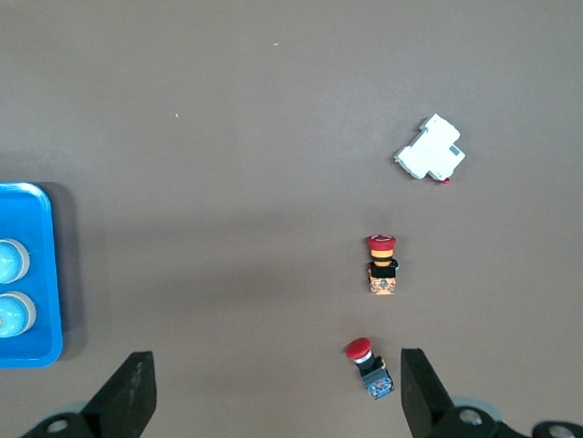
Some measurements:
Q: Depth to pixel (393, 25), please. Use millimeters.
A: 544mm
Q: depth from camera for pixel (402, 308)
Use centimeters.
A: 59.5cm
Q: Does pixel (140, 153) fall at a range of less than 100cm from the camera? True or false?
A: true
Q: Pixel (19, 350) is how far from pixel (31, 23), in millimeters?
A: 467mm
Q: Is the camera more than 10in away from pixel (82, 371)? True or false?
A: true
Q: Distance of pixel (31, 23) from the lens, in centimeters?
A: 57.7cm
